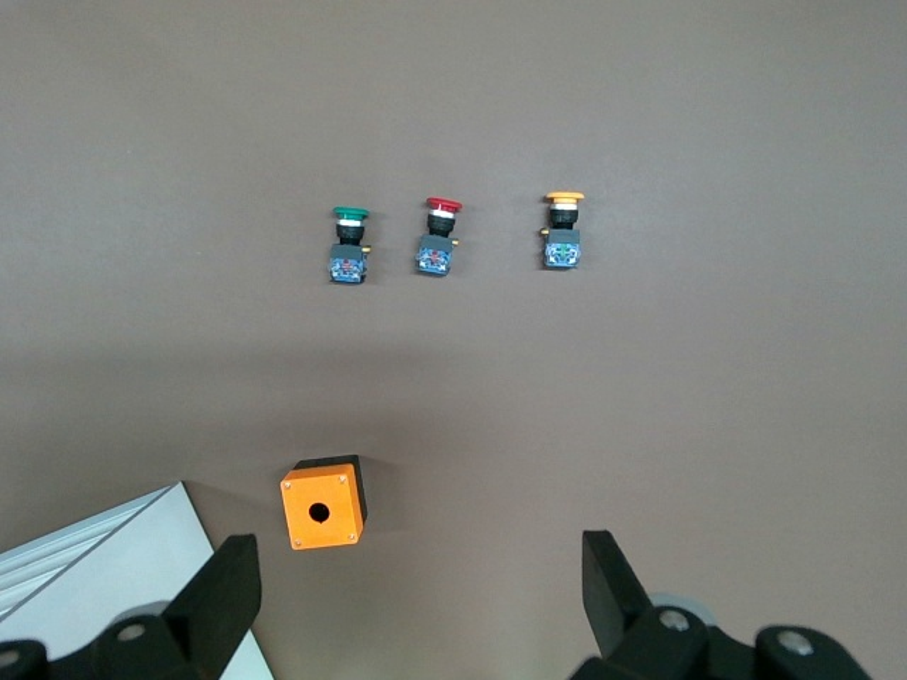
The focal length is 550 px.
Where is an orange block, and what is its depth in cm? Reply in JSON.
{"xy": [326, 510], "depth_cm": 59.0}
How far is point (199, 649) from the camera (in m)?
0.115
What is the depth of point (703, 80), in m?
0.571
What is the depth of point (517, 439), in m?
0.628
